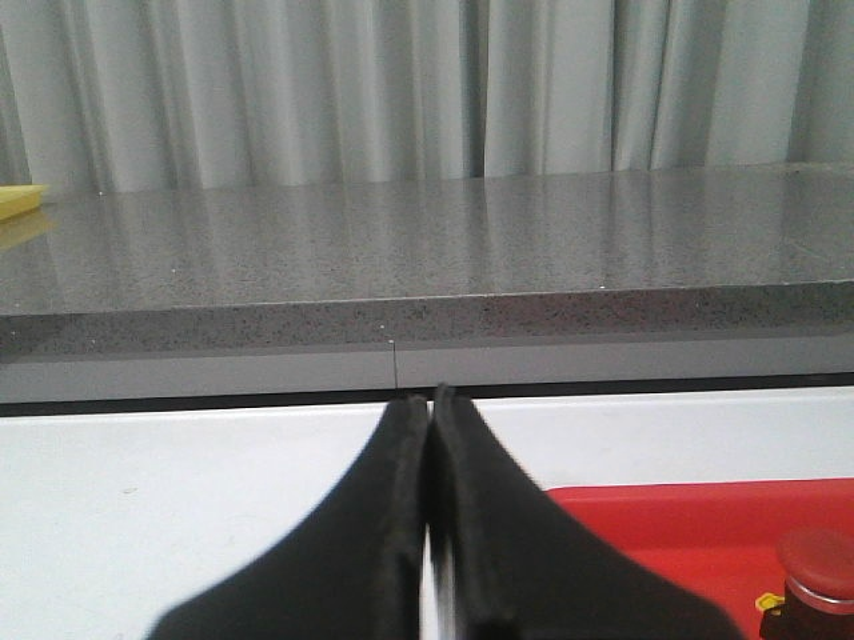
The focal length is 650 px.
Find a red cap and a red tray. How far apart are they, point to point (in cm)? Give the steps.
Red cap: at (817, 556), depth ~ 26.6 cm
Red tray: at (707, 536), depth ~ 38.3 cm
Offset in the image plane ~ 3.6 cm
Depth offset = 38.3 - 26.6 = 11.7 cm
Total distance = sqrt(offset in the image plane**2 + depth offset**2) = sqrt(3.6**2 + 11.7**2) = 12.2 cm
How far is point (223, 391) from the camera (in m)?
0.590
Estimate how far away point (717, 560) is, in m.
0.376
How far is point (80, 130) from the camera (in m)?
1.179
